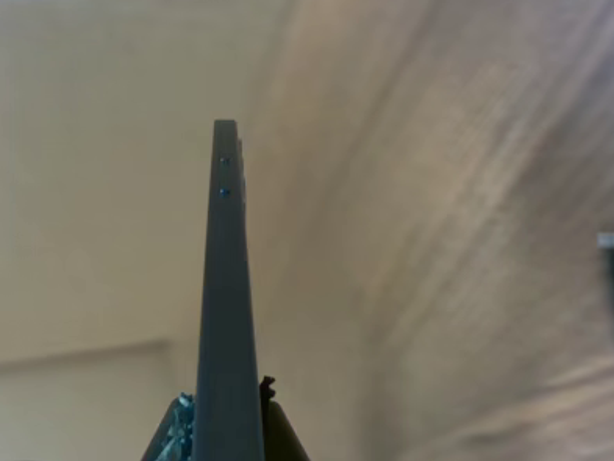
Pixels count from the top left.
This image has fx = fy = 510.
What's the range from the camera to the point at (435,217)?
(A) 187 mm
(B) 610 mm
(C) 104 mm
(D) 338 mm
D
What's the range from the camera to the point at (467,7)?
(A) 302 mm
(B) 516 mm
A
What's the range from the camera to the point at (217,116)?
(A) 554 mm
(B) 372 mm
A
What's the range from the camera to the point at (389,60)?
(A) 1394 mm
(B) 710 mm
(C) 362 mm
C
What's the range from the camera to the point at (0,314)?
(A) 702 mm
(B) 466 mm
A
